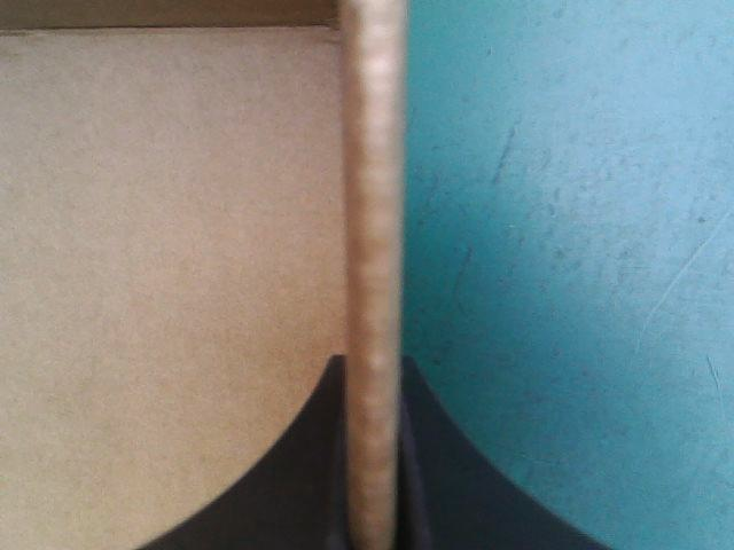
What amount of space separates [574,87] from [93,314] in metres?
0.202

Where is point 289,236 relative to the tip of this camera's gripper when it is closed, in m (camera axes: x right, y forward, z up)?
(-0.022, 0.034, 0.035)

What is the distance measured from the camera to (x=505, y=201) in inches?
9.65

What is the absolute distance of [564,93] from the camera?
24.1 cm

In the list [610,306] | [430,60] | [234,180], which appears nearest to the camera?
[234,180]

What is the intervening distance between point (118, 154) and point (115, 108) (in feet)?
0.040

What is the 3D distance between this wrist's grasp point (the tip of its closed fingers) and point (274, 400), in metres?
0.053

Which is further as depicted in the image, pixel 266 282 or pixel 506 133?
pixel 506 133

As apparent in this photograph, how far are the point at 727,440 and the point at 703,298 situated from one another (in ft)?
0.170

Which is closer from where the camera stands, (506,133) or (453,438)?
(453,438)

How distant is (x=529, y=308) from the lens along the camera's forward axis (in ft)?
0.776

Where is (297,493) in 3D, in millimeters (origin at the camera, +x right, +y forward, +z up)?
(-8, 71, -30)

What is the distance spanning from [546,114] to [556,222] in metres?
0.047

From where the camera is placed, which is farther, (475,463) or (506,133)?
(506,133)

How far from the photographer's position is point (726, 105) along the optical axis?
21.9 cm

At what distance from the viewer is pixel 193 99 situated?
0.152 metres

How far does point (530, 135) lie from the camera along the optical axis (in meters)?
0.244

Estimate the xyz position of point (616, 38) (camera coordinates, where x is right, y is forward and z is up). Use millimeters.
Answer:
(103, 236, 87)

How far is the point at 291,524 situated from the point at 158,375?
11.7 cm

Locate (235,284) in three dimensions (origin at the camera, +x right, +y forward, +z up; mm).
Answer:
(-37, 161, -10)

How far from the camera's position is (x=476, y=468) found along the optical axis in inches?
3.09

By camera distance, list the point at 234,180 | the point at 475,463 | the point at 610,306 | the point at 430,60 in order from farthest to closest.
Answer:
the point at 430,60
the point at 610,306
the point at 234,180
the point at 475,463

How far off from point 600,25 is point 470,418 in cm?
17.4

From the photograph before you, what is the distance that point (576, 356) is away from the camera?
0.228m

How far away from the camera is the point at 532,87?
246 mm

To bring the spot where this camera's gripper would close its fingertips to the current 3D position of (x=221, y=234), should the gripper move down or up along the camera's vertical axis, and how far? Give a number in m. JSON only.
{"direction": "up", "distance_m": 0.036}

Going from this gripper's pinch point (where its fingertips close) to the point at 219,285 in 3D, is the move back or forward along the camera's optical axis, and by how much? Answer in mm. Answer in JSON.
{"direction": "forward", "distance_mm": 39}
